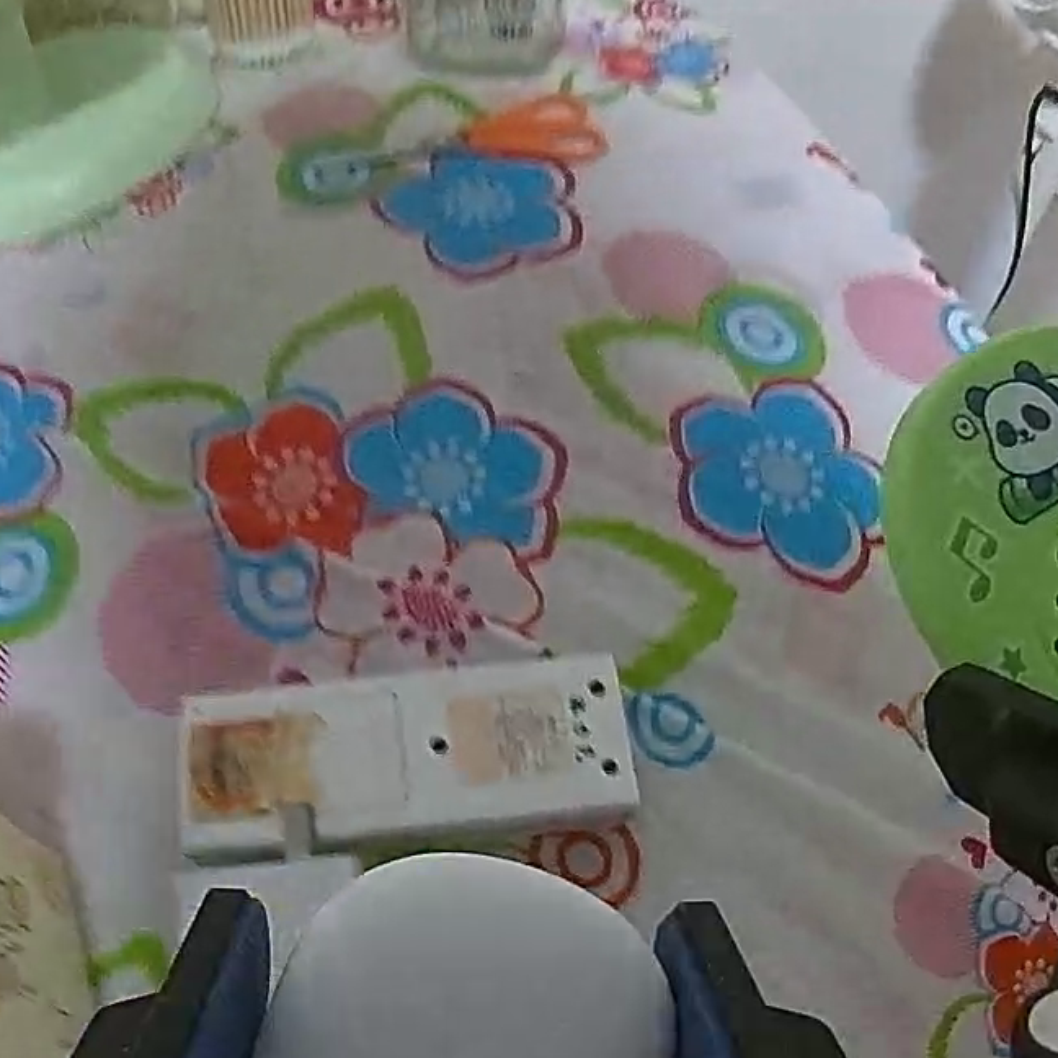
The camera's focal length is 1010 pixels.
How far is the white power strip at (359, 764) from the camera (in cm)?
27.0
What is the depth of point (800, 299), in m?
0.363
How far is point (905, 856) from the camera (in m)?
0.266
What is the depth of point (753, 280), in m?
0.367
